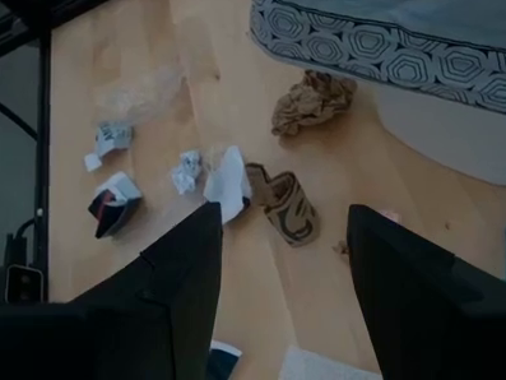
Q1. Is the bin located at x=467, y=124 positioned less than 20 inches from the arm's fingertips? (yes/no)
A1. Yes

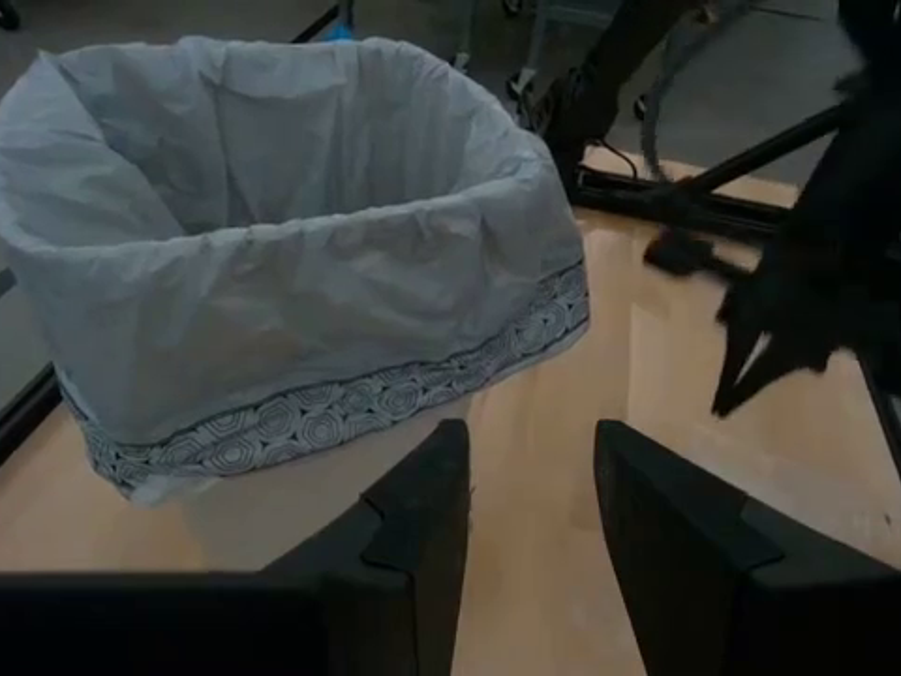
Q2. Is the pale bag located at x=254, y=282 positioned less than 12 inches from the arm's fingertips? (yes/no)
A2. Yes

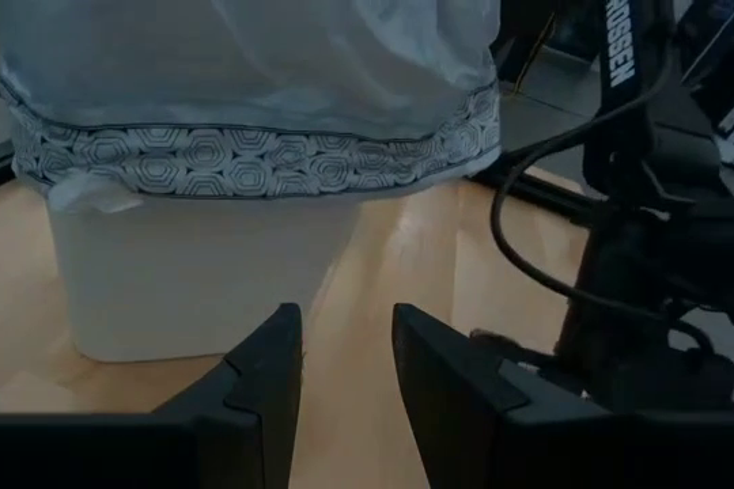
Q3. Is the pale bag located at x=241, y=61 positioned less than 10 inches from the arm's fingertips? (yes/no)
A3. Yes

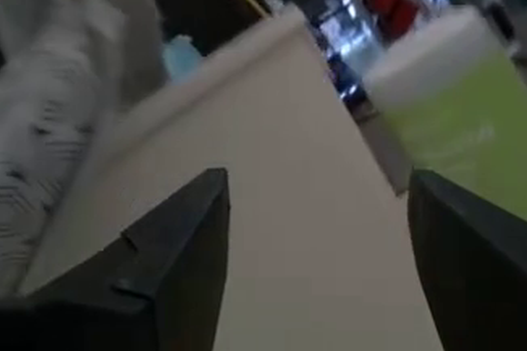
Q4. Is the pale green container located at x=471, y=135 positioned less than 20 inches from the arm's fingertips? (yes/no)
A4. Yes

